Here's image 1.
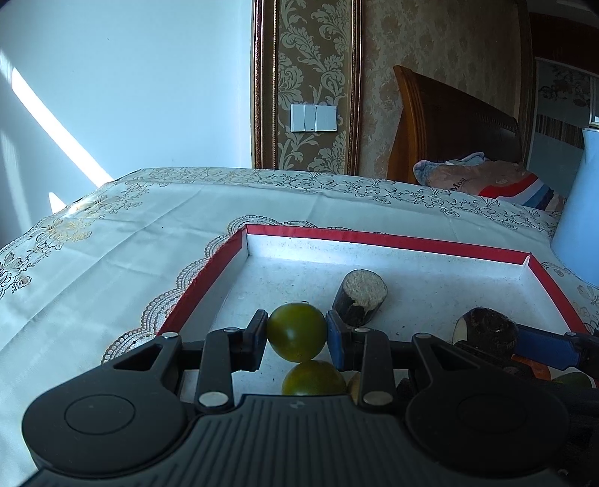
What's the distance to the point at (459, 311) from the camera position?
210 mm
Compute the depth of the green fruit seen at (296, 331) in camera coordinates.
135 mm
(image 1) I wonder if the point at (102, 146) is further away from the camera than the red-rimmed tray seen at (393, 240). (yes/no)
yes
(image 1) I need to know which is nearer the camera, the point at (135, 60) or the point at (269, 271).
the point at (269, 271)
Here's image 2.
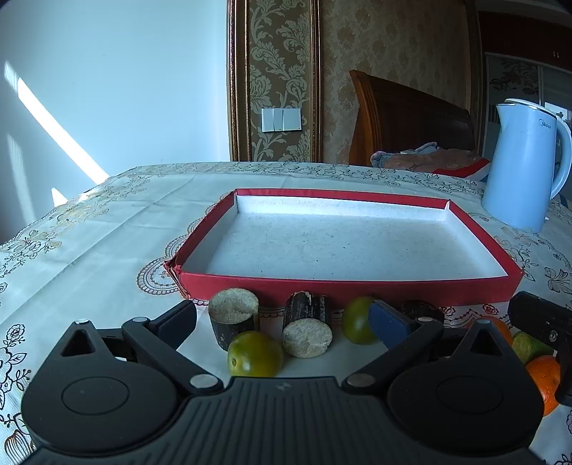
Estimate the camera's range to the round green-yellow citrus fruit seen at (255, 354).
140 mm
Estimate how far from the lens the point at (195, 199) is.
434 mm
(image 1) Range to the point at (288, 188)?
475 mm
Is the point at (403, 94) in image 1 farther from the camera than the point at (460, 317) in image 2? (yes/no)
yes
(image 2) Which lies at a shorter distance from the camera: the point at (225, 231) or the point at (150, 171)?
the point at (225, 231)
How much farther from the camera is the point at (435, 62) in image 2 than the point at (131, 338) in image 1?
1290 mm
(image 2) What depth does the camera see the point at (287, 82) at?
907 mm
